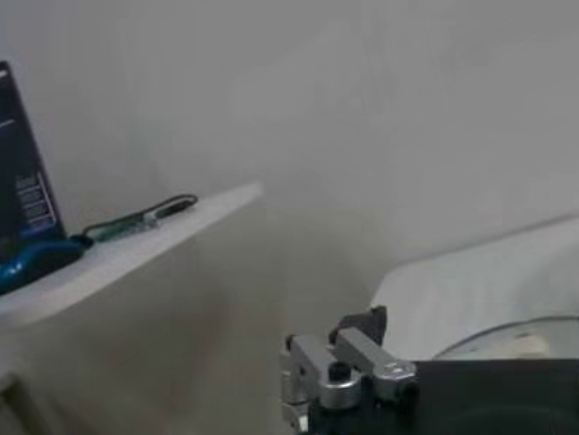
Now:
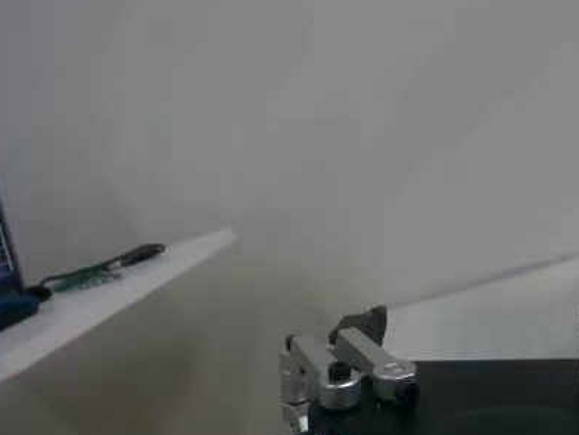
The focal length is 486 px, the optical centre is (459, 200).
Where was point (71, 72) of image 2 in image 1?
[98, 29]
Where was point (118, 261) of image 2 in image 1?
[154, 211]
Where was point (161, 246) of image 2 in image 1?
[194, 198]
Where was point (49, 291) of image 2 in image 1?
[91, 239]
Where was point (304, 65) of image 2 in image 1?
[325, 17]
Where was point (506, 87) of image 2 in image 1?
[529, 37]
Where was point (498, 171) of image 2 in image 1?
[521, 123]
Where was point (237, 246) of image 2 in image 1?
[265, 201]
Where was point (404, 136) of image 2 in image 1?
[426, 88]
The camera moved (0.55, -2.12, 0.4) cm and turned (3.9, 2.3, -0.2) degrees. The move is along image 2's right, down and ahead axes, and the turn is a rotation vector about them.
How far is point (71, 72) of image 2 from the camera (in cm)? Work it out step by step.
Same point in image 1: (98, 29)
Lens distortion: too large to triangulate
Depth ≈ 72.1 cm
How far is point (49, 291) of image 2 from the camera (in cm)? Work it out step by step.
Same point in image 1: (91, 239)
Lens distortion: too large to triangulate
Depth ≈ 54.5 cm
